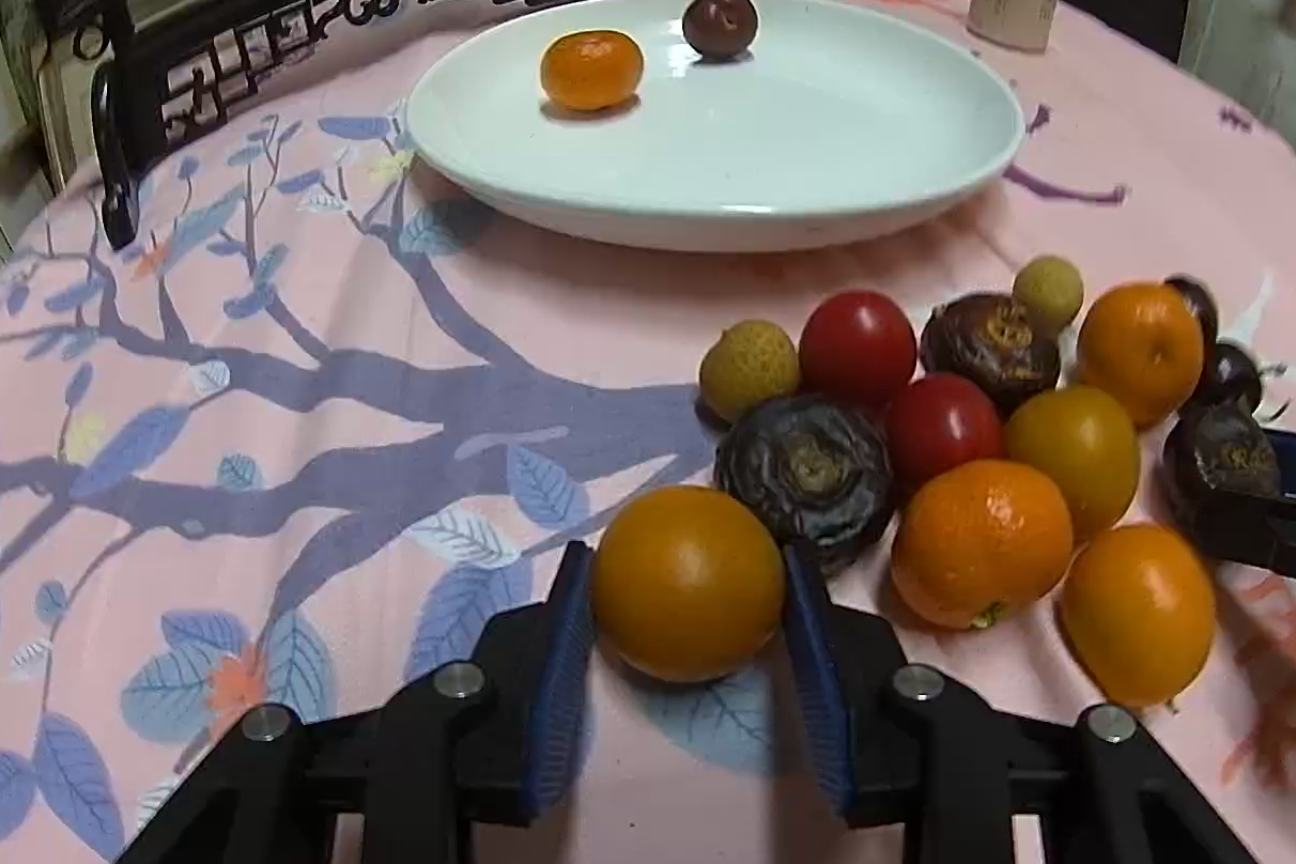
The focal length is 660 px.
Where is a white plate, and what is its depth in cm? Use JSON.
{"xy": [854, 123], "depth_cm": 27.6}
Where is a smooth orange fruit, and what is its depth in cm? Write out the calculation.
Pixel: (688, 582)
Edge pixels: (591, 584), (783, 584)
Size in the image = 783 - 591 = 192 px
True size ~ 3.3 cm
Distance from the camera = focal length * true size / size in the image = 660 * 3.3 / 192 = 11.3 cm
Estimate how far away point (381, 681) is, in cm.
11.7
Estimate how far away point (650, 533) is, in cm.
11.0
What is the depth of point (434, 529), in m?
0.142
